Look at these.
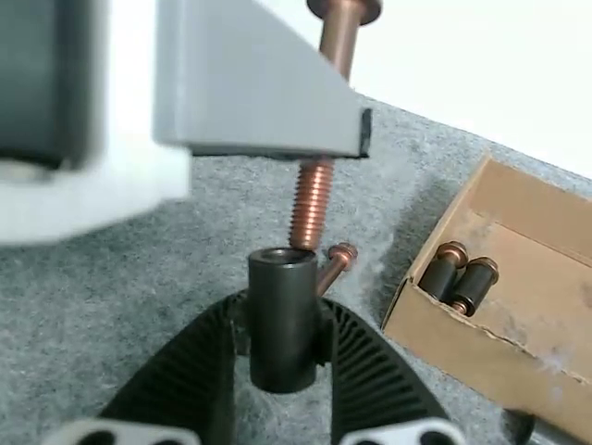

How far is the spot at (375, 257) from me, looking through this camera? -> The spot at (375, 257) sits about 0.287 m away.
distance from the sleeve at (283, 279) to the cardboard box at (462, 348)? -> Estimated: 0.144 m.
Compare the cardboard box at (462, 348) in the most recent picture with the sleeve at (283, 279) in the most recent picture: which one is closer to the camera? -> the sleeve
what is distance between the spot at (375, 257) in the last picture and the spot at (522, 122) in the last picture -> I'd say 0.264 m.
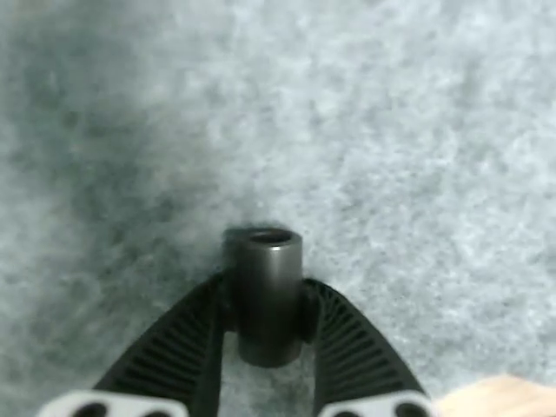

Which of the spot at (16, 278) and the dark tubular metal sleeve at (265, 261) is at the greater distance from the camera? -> the spot at (16, 278)
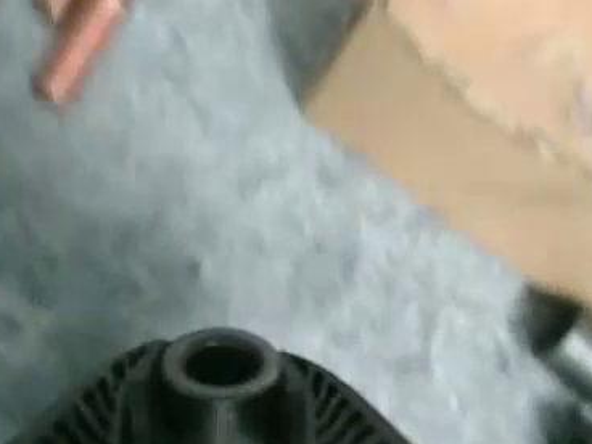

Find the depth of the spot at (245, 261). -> 0.176 m from the camera.
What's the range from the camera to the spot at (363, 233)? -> About 0.189 m.
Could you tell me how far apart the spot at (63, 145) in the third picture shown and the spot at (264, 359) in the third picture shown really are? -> About 0.085 m.
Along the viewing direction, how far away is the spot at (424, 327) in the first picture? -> About 0.216 m.
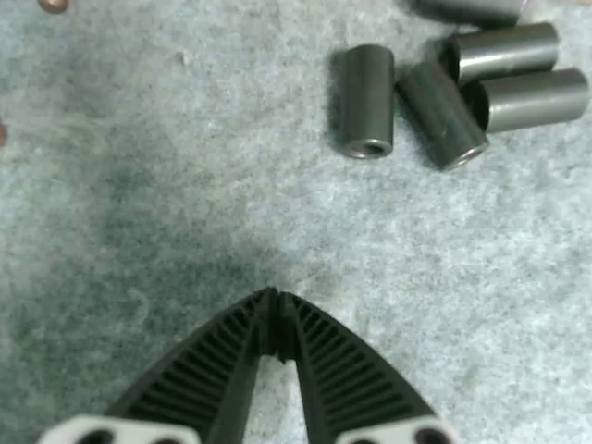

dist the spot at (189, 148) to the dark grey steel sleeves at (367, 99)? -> About 0.061 m apart.
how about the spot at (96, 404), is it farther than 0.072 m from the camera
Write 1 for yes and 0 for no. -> 1
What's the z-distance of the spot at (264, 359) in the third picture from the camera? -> Its depth is about 0.116 m.
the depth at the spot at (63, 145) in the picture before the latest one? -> Depth: 0.171 m.
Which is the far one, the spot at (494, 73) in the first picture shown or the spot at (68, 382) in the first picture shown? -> The more distant is the spot at (494, 73) in the first picture shown.
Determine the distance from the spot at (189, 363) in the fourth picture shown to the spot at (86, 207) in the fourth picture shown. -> ~0.075 m
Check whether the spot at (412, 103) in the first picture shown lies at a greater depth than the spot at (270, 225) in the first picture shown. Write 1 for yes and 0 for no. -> 1
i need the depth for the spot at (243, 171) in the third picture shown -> I'd estimate 0.184 m.
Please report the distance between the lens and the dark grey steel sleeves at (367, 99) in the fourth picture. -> Roughly 0.133 m.
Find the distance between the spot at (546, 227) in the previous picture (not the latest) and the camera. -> 0.174 m from the camera.
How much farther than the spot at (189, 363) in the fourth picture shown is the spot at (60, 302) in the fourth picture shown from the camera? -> 0.041 m behind.
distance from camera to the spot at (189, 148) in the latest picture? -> Roughly 0.141 m.
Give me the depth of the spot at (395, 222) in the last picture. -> I'd estimate 0.138 m.
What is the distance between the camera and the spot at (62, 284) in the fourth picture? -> Its depth is about 0.134 m.
